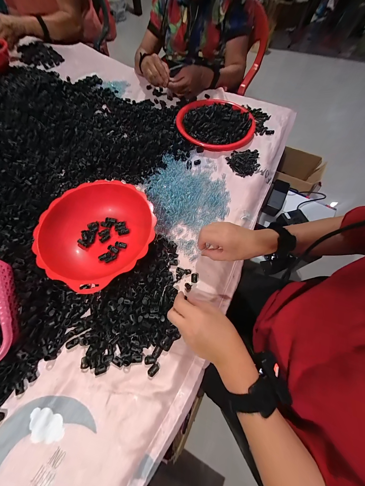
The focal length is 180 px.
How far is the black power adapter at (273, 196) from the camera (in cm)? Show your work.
Edge pixels: (282, 180), (268, 215)
Physical size ≈ 14.0 cm
Size in pixels = √((282 − 268)² + (215 − 180)²) = 38 px
Depth = focal length × physical size / size in pixels = 180 × 14.0 / 38 = 66.3 cm
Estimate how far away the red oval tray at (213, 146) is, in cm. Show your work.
Edge pixels: (177, 114), (254, 135)
Physical size ≈ 27.3 cm
Size in pixels = √((254 − 177)² + (135 − 114)²) = 80 px
Depth = focal length × physical size / size in pixels = 180 × 27.3 / 80 = 61.4 cm
